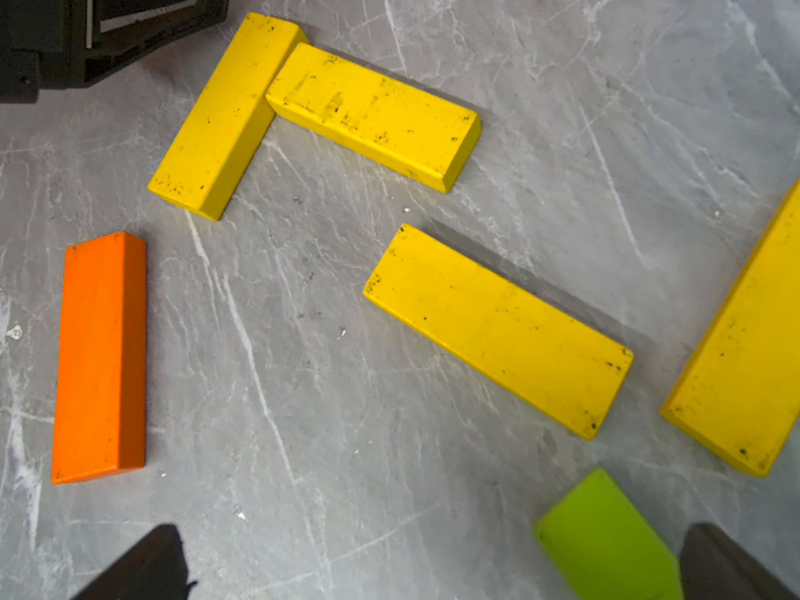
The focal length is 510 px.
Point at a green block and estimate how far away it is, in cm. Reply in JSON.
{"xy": [616, 564], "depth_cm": 14.7}
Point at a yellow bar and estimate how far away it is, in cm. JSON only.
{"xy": [380, 117], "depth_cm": 20.4}
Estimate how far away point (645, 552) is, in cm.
14.7
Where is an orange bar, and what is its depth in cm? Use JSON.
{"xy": [98, 444], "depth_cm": 18.7}
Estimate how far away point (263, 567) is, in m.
0.18
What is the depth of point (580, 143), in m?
0.20
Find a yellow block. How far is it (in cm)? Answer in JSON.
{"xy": [752, 372], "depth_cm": 15.4}
